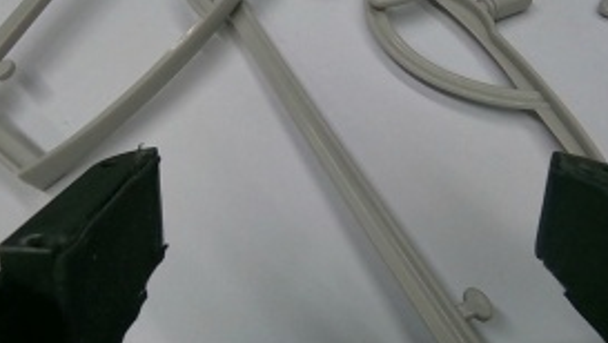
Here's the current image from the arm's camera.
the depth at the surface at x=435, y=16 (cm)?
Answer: ~23.5 cm.
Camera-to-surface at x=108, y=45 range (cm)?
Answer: ~23.9 cm.
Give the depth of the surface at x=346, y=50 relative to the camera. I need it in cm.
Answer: ~22.7 cm.
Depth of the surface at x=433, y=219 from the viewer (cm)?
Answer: ~17.5 cm.
